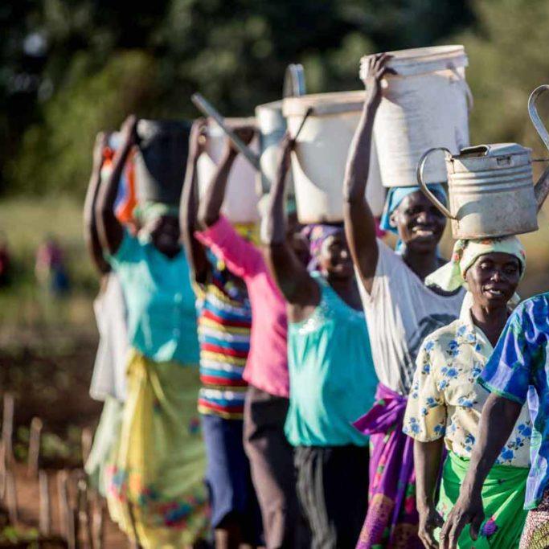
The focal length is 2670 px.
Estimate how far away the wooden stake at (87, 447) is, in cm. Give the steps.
Edges: (90, 427), (84, 463)
True size ≈ 25.4 cm
Apparent size = √((90 − 84)² + (463 − 427)²) = 36 px
Distance from the camera = focal length × true size ÷ apparent size = 2670 × 25.4 ÷ 36 = 1883.8 cm
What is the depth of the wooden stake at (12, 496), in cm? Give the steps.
Edges: (9, 470), (13, 522)
True size ≈ 34.5 cm
Apparent size = √((13 − 9)² + (522 − 470)²) = 52 px
Distance from the camera = focal length × true size ÷ apparent size = 2670 × 34.5 ÷ 52 = 1771.4 cm
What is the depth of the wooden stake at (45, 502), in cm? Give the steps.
Edges: (43, 470), (43, 534)
True size ≈ 39.1 cm
Apparent size = 534 − 470 = 64 px
Distance from the camera = focal length × true size ÷ apparent size = 2670 × 39.1 ÷ 64 = 1631.2 cm
